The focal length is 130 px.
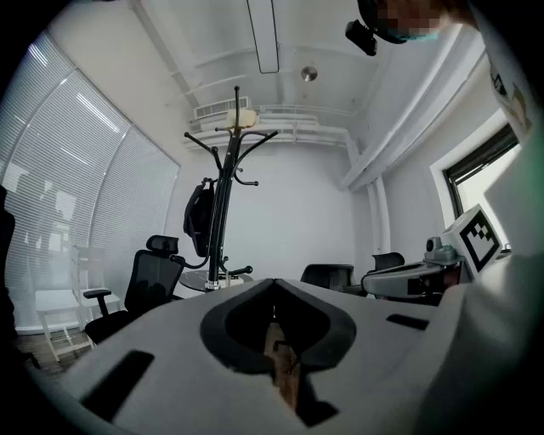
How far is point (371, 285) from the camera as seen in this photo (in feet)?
0.425

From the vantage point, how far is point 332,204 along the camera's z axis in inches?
71.32

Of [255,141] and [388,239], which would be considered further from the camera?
[255,141]

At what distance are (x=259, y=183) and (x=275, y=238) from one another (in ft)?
3.023

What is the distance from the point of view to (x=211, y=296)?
7.1cm

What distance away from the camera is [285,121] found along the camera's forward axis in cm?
165.9

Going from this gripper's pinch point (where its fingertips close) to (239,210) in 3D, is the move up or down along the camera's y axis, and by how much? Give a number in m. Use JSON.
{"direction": "up", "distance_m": 0.143}

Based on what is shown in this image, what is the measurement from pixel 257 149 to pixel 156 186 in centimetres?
180.8

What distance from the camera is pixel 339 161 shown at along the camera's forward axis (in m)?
1.975

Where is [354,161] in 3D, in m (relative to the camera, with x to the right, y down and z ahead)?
(1.092, -0.729, 1.450)

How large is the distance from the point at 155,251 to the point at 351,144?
268.3 cm

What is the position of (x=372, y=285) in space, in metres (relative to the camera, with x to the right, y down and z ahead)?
(0.130, 0.089, 0.129)

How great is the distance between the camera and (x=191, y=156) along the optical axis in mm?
2205

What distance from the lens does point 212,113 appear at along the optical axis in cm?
150.7

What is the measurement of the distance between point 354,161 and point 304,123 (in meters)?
0.909

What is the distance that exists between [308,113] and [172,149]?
2321mm

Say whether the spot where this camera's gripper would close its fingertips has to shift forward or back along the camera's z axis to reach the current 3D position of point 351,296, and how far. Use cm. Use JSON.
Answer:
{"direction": "back", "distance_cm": 4.8}

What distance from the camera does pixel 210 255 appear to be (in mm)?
375

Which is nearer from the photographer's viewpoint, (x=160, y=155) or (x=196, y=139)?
(x=196, y=139)

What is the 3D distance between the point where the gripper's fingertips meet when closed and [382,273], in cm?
14.3

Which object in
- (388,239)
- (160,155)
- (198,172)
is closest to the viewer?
(388,239)

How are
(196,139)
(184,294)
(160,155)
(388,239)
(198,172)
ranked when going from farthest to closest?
(198,172) > (184,294) > (160,155) > (388,239) > (196,139)

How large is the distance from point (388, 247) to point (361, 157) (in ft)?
3.516

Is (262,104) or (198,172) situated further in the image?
(198,172)

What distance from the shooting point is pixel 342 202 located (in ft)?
5.908

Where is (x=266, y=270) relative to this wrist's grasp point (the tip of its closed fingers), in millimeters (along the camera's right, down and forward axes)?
(-87, 699, 1573)

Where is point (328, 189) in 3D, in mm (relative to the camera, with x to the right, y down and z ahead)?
(874, -420, 1877)
